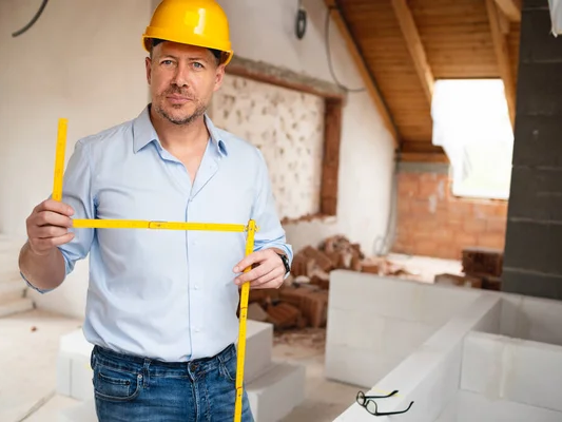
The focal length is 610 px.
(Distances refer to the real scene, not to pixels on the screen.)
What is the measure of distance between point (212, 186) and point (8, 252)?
4.02 metres

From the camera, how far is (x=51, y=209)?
1.13 metres

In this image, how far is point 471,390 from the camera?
240 cm

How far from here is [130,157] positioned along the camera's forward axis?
4.60 feet

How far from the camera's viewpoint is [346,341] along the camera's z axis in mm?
3747

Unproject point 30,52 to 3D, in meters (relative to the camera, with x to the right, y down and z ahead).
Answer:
(-2.02, -1.28, 4.88)

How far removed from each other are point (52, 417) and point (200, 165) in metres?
2.24

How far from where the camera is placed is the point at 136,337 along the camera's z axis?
134cm

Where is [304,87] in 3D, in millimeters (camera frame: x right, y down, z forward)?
(249, -1331, 6573)

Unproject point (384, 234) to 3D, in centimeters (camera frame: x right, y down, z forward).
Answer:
(152, 35, 901)

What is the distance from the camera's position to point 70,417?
243 centimetres

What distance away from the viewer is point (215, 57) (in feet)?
4.85

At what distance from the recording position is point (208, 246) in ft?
4.63

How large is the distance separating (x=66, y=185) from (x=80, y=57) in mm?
3598

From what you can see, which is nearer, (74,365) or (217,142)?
(217,142)

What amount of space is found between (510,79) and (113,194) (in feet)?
21.8

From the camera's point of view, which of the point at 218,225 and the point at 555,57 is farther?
the point at 555,57

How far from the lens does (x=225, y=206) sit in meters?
1.46

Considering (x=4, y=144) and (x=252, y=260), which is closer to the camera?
(x=252, y=260)

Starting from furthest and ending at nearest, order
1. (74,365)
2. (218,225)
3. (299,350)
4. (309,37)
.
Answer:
(309,37) > (299,350) > (74,365) > (218,225)

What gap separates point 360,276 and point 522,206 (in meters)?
1.10

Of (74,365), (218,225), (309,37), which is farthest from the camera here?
(309,37)

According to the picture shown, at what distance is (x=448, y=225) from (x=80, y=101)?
18.9ft
